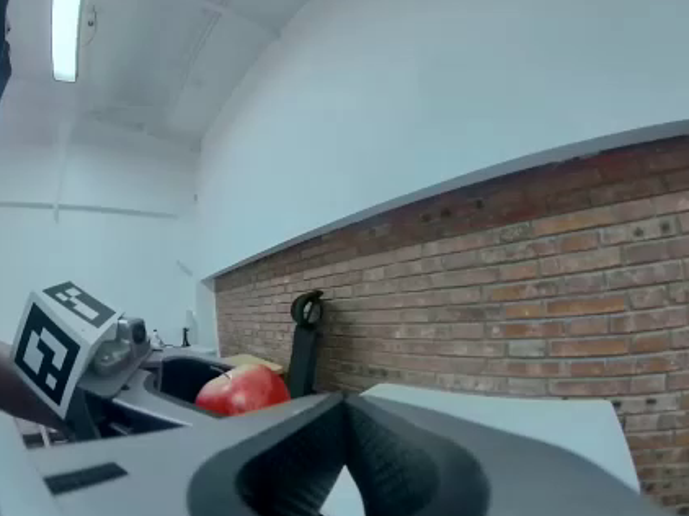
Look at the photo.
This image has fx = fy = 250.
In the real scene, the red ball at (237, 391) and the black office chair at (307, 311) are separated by 92 centimeters, point to point.
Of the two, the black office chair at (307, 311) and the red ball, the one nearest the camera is the red ball.
